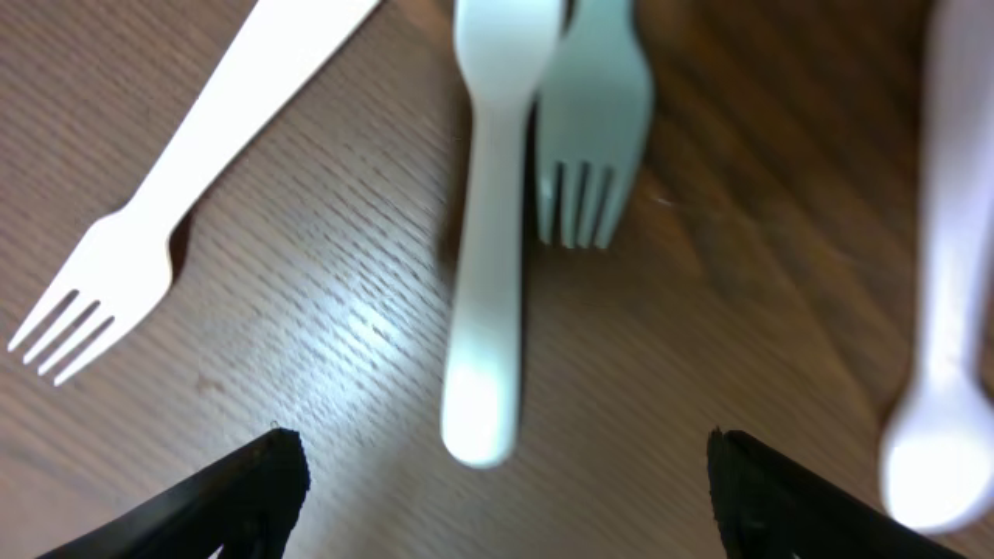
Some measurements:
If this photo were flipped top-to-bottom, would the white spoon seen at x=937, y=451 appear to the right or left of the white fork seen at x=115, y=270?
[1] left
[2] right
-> 2
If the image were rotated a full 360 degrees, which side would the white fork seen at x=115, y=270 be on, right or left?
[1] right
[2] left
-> 2
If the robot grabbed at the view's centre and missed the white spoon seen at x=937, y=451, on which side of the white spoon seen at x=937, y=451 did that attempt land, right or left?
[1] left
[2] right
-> 1
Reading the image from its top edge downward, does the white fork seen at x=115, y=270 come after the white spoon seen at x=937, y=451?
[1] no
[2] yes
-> 1
